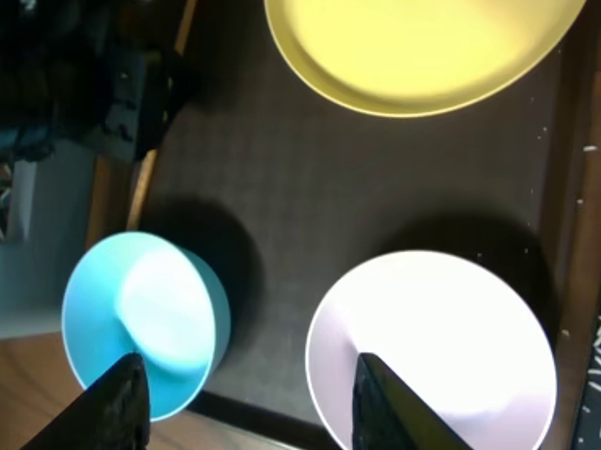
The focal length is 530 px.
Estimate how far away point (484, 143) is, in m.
0.298
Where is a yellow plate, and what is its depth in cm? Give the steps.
Position in the image: (423, 4)
Opposite edges: (268, 16), (575, 16)
Span in the image = 575 - 268 = 307 px
Real span ~ 17.2 cm
Distance = focal length * real span / span in the image = 530 * 17.2 / 307 = 29.7 cm
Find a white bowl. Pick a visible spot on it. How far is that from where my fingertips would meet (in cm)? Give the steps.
Where the fingertips would meet: pixel (242, 399), depth ~ 9.5 cm
White bowl: pixel (419, 307), depth ~ 29.5 cm
Forward = object depth - fingertip depth = 29.5 - 9.5 = 20.0 cm
Right of the fingertips ~ 9.9 cm
Down from the fingertips ~ 2.2 cm
Straight-line distance = sqrt(forward**2 + right**2 + down**2) = sqrt(20.0**2 + 9.9**2 + 2.2**2) = 22.4 cm
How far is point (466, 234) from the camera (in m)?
0.299
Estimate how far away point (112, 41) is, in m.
0.282
